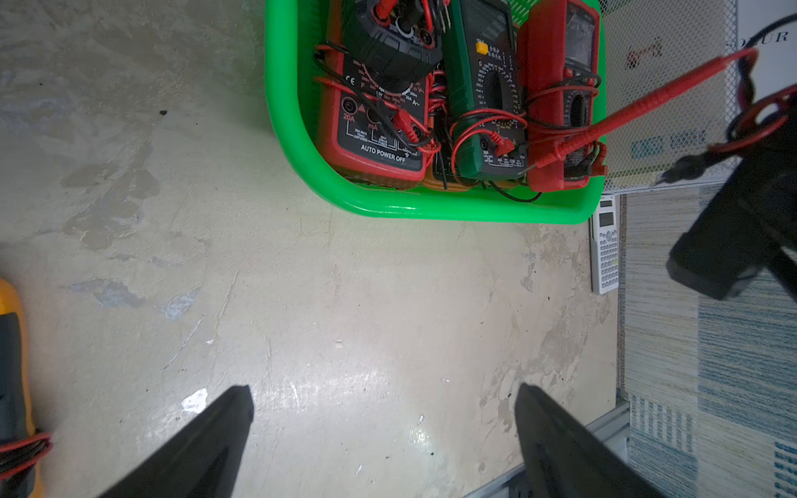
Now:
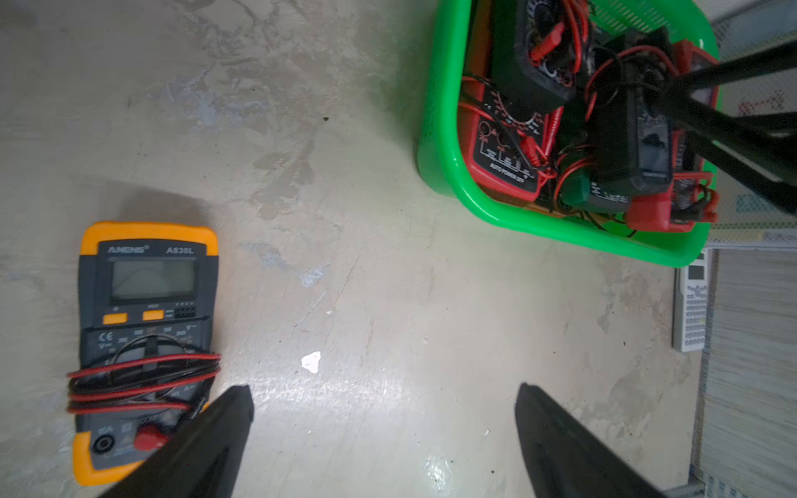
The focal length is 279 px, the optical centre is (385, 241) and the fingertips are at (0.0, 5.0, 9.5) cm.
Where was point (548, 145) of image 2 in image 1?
[428, 116]
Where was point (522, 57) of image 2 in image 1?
[365, 15]
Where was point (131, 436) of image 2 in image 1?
out of view
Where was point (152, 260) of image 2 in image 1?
out of view
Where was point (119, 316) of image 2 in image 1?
out of view
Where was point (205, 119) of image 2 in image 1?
out of view
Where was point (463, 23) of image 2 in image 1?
out of view
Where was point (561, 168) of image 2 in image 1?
[454, 138]
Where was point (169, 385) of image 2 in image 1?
out of view
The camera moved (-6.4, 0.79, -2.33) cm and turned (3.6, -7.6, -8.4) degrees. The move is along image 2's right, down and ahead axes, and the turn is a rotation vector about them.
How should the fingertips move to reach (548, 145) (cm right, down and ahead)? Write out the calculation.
Match in image 1: (428, 116)
Lens distortion: small
Corrected for the turn = (428, 116) rotated by (-3.6, 7.6, 8.4) degrees = (482, 143)
Parallax in x = 482 - 548 = -66 px
Pixels from centre = 482 - 385 = 97 px
Depth = (focal length * move right - pixels from centre * move ahead) / parallax = (279 * (-6.4) - 97 * (-2.33)) / (-66) = (-1785.6 - (-226.01)) / (-66) = -1559.59 / (-66) = 23.6 cm
Right of the camera ≈ 13.9 cm
Down from the camera ≈ -7.6 cm
Offset = (right, down, depth) - fingertips = (13.9, -7.6, 23.6) - (0.0, 5.0, 9.5) = (13.9, -12.6, 14.1) cm
Between the fingers? no
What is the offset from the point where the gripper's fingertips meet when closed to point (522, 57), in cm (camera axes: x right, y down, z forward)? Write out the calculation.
Match in image 1: (365, 15)
Lens distortion: small
Corrected for the turn = (365, 15) rotated by (-3.6, 7.6, 8.4) degrees = (433, 43)
Parallax in x = 433 - 522 = -89 px
Pixels from centre = 433 - 385 = 48 px
Depth = (focal length * move right - pixels from centre * move ahead) / parallax = (279 * (-6.4) - 48 * (-2.33)) / (-89) = (-1785.6 - (-111.84)) / (-89) = -1673.76 / (-89) = 18.8 cm
Right of the camera ≈ 9.4 cm
Down from the camera ≈ -11.6 cm
Offset = (right, down, depth) - fingertips = (9.4, -11.6, 18.8) - (0.0, 5.0, 9.5) = (9.4, -16.6, 9.3) cm
Between the fingers? no
